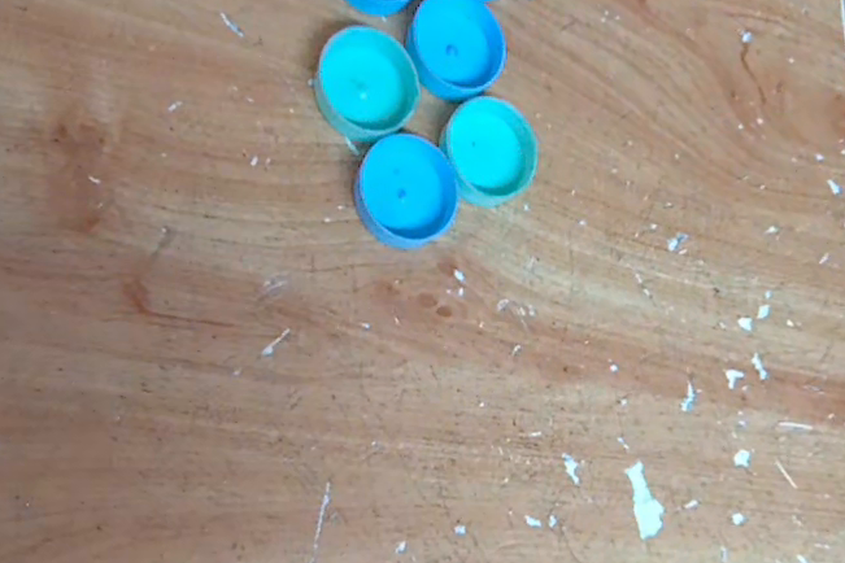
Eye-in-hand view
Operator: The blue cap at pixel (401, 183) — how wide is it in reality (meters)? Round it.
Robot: 0.03
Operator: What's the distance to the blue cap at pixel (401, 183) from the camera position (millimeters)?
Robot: 226
